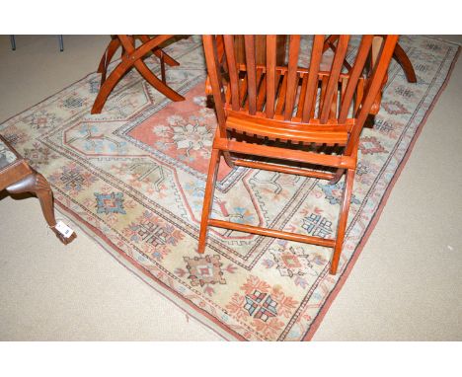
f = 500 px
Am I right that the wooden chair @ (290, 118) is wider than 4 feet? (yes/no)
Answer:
No
